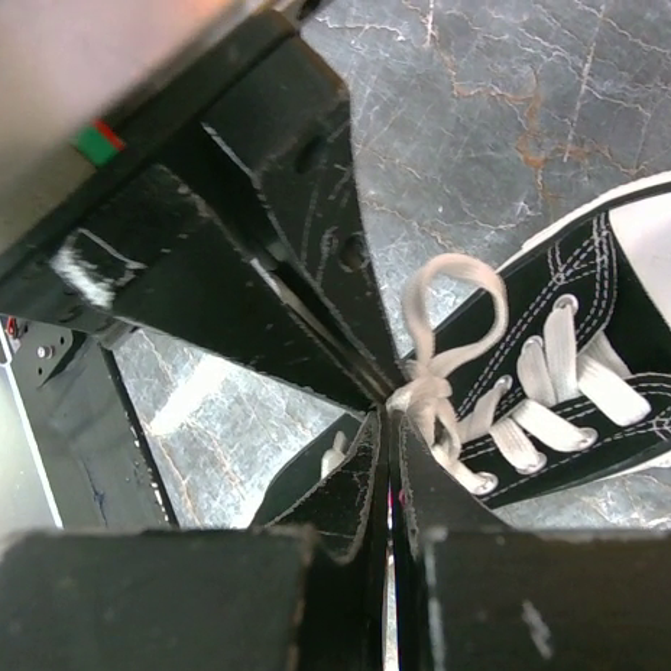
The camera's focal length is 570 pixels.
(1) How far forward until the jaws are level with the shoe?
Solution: 3.0 centimetres
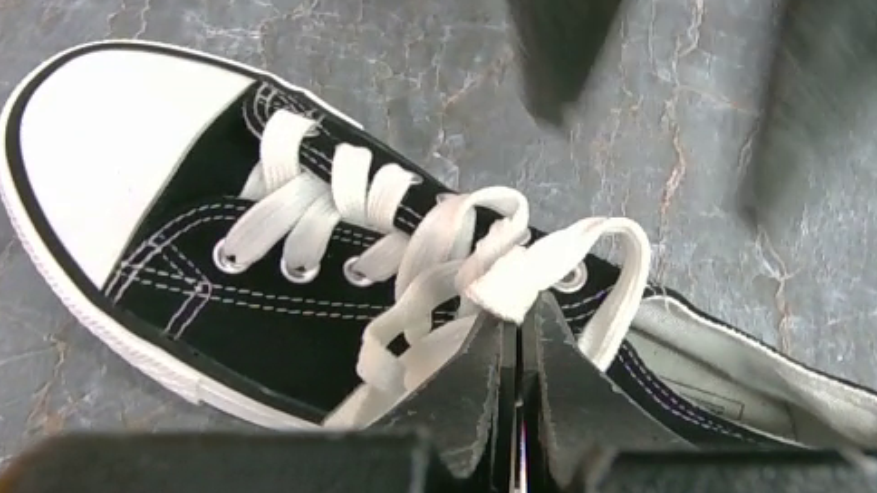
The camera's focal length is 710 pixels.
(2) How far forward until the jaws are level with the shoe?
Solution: 2.8 centimetres
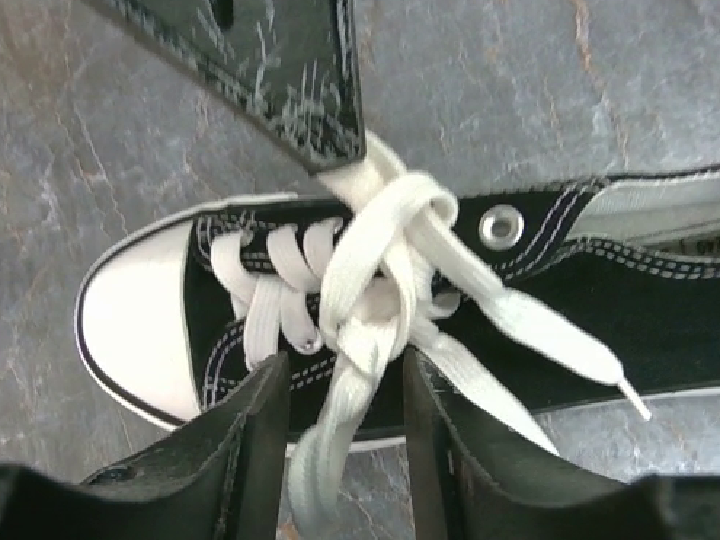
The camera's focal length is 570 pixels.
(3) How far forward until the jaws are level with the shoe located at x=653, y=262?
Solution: 1.7 centimetres
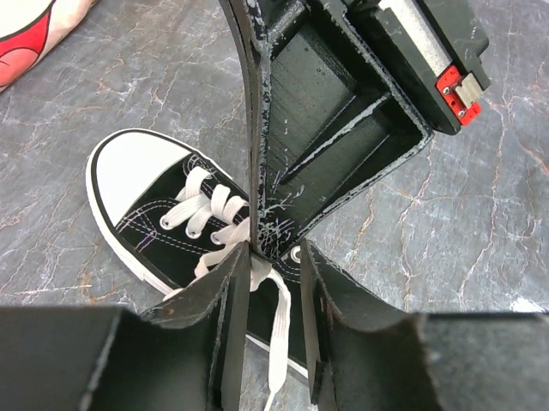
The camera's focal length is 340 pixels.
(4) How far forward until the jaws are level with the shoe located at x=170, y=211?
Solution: 4.8 centimetres
